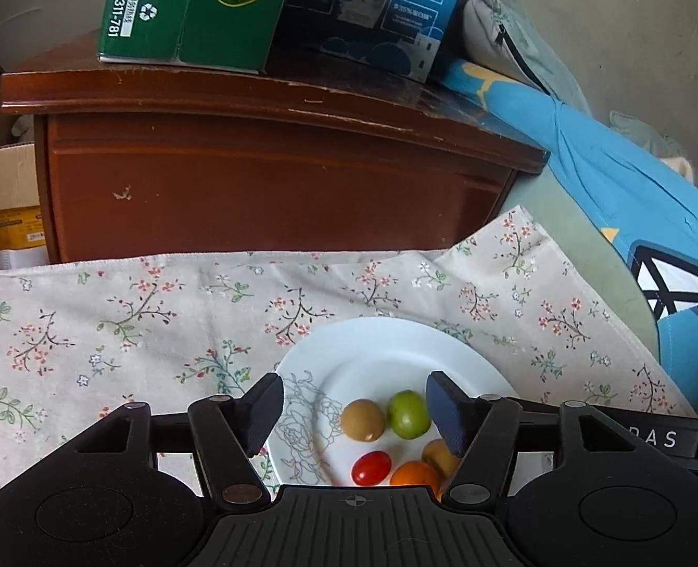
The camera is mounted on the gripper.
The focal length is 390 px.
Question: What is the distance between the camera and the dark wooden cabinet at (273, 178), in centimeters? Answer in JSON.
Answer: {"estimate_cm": 29.1}

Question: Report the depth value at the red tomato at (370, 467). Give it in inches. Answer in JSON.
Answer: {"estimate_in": 8.1}

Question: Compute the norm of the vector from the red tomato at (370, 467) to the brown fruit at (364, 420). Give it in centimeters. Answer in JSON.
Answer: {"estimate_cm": 3.2}

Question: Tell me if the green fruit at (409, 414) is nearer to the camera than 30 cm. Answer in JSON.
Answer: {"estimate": true}

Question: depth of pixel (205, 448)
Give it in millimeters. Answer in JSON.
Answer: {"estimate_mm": 76}

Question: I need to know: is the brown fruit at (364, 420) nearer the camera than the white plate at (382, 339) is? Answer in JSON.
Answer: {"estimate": true}

